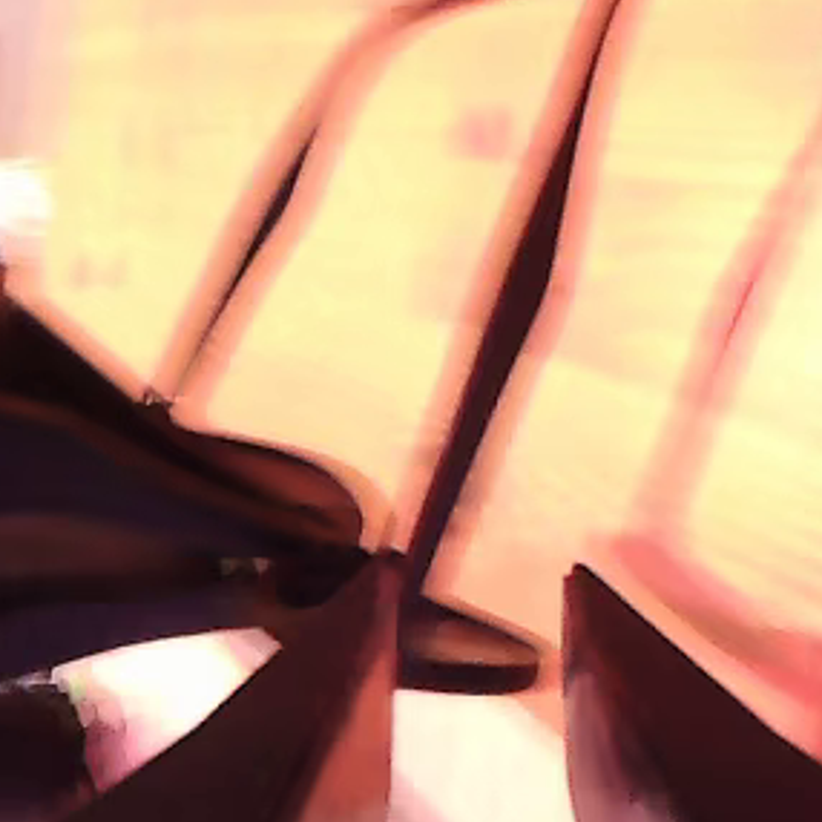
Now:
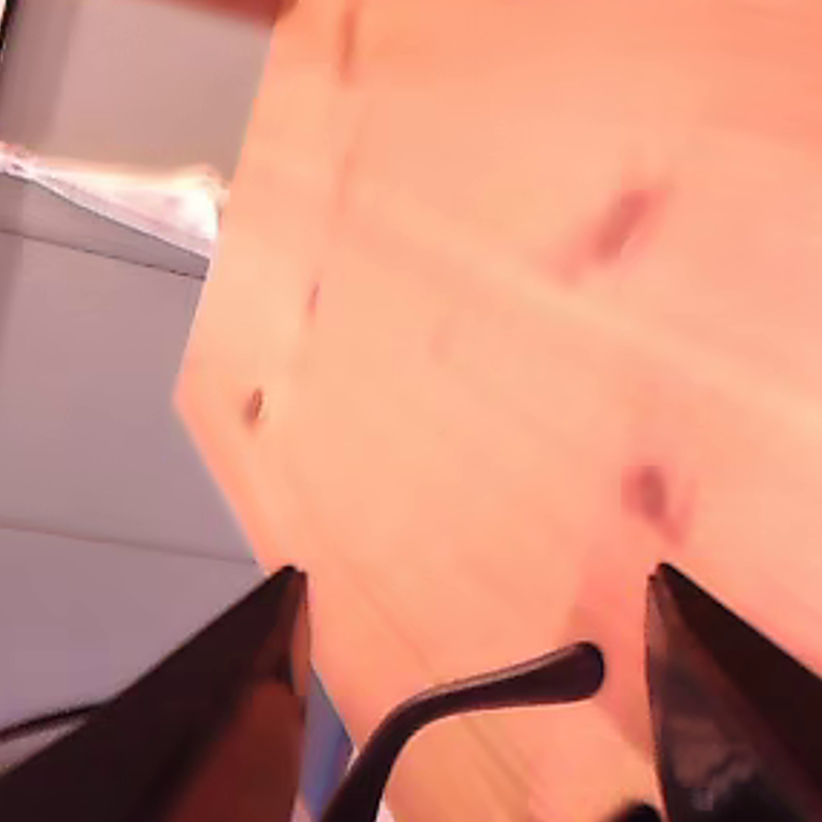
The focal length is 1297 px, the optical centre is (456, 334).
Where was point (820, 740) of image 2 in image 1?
on the gripper
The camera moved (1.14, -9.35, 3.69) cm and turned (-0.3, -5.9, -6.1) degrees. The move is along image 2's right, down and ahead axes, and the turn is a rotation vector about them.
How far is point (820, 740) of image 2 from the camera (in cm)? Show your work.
Match in image 1: it moves with the camera, so can't triangulate
Depth ≈ 9.5 cm
